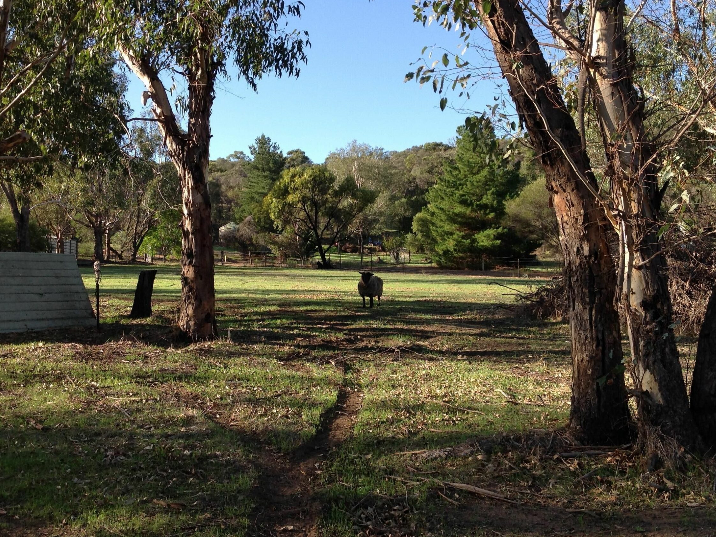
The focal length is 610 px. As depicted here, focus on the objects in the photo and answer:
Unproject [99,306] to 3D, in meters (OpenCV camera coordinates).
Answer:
(-6.20, 0.90, 14.58)

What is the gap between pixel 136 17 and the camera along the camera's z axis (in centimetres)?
985

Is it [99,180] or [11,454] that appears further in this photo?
[99,180]

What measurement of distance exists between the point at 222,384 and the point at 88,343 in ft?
12.7

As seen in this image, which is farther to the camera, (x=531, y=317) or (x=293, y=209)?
(x=293, y=209)

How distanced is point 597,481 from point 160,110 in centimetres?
901

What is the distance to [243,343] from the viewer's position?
10863 millimetres

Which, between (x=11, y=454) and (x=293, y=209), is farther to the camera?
(x=293, y=209)

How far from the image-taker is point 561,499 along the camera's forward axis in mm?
4570

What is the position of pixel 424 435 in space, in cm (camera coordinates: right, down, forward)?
(64, 162, 594)

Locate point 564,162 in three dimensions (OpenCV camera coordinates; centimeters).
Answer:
(178, -92, 526)

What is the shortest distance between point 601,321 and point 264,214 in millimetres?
47360

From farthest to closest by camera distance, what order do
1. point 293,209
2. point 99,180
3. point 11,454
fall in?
point 293,209 → point 99,180 → point 11,454

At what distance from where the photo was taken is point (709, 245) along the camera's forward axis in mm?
12623

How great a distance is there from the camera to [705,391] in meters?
5.21

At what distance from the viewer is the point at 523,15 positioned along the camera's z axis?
17.7ft

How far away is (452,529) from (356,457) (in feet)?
4.78

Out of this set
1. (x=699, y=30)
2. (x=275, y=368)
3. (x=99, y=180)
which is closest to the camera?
(x=699, y=30)

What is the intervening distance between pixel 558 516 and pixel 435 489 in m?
0.89

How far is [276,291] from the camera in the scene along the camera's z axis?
75.3 ft

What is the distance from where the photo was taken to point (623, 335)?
12527mm

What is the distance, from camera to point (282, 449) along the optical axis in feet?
18.1

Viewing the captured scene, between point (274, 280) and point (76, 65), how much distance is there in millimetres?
17900
